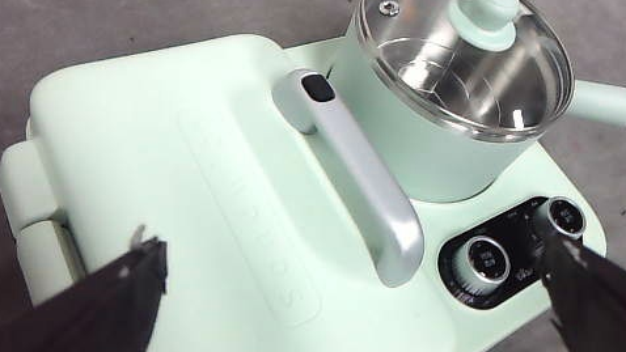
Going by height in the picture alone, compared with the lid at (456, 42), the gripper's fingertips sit lower.
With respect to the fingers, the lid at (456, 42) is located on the right.
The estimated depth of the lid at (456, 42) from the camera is 402 mm.
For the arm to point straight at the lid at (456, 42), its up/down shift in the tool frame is 26 mm down.
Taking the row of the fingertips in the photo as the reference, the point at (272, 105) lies above it.
